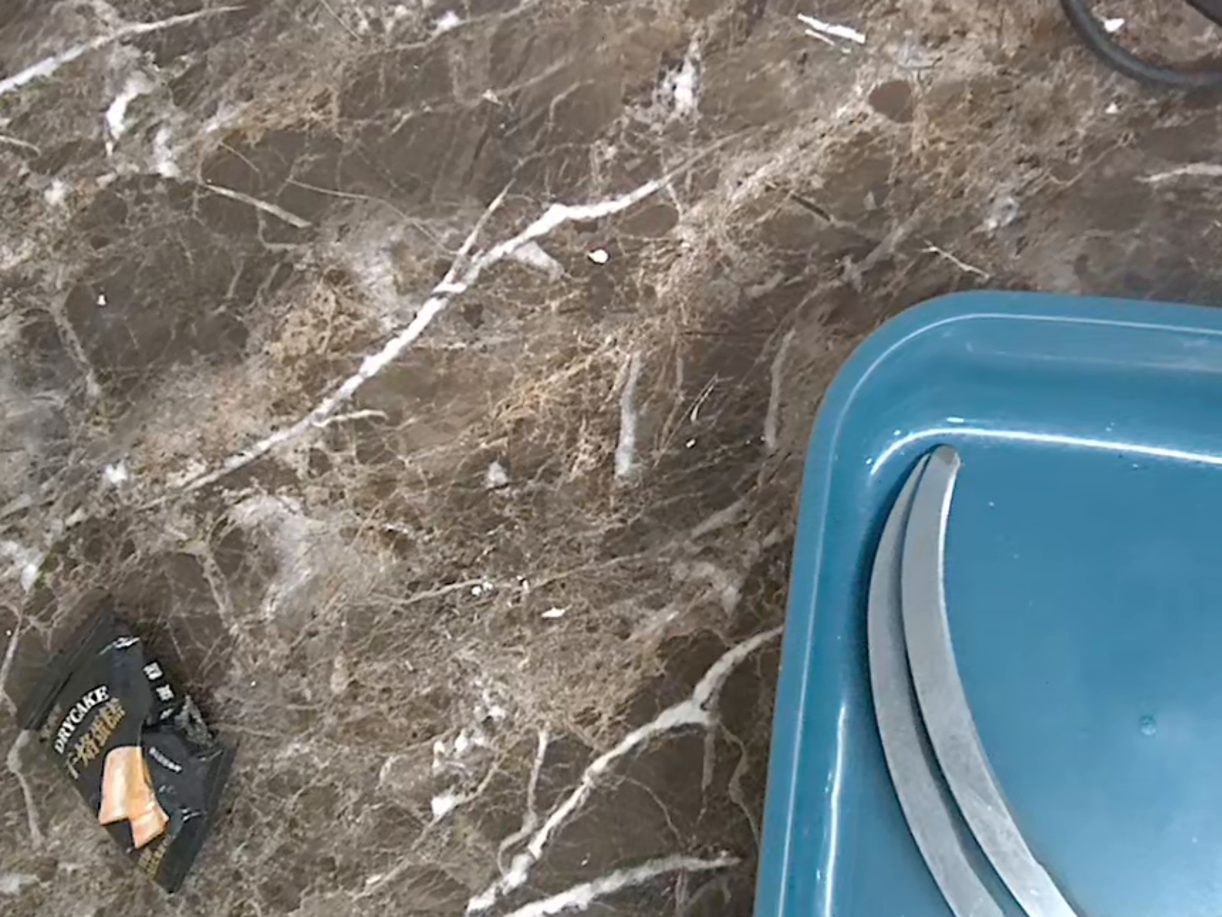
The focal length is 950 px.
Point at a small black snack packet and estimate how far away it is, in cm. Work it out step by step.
Position in the image: (111, 710)
Endpoints: (62, 644), (202, 836)
Size in the image = √((202 - 62)² + (836 - 644)²) = 238 px
Actual size ≈ 7.9 cm
Distance from the camera = focal length · actual size / size in the image = 950 · 7.9 / 238 = 31.5 cm
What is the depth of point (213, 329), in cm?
34.9
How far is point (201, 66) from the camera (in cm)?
36.5
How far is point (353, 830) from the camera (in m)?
0.321
